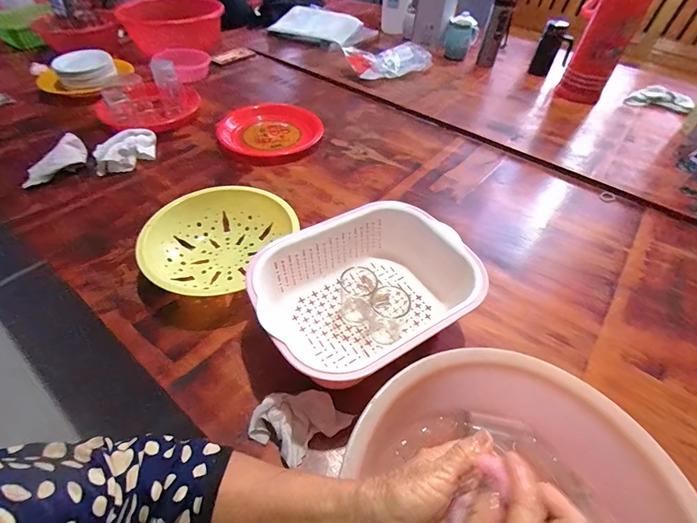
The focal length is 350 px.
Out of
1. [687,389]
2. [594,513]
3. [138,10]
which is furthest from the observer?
[138,10]

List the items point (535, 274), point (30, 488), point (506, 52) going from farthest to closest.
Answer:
point (506, 52) > point (535, 274) > point (30, 488)

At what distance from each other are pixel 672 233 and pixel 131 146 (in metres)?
1.179

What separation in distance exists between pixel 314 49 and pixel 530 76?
807mm

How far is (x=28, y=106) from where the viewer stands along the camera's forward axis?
1010 mm

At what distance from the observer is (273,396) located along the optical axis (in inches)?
17.49

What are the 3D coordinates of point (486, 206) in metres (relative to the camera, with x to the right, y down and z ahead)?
(0.303, -0.121, 0.776)

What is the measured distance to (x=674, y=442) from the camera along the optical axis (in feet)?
1.479

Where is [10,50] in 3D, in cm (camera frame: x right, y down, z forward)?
(-118.0, -73.5, 123.6)

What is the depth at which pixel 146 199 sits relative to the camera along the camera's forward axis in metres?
0.740

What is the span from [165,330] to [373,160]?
59.4 cm

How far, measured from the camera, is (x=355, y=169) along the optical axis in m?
0.850

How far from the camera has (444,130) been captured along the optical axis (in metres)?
0.973

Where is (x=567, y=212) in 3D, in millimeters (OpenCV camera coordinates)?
(473, -106, 763)

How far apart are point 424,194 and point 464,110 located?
429mm

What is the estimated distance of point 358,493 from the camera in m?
0.263

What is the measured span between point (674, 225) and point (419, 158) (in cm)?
55.1

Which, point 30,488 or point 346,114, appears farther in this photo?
point 346,114

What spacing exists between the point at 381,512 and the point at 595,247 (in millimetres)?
666

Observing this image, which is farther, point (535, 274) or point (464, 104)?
point (464, 104)

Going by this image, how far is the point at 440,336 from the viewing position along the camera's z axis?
1.796 feet

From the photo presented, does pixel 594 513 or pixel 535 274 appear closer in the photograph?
pixel 594 513

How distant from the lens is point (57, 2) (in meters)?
1.212
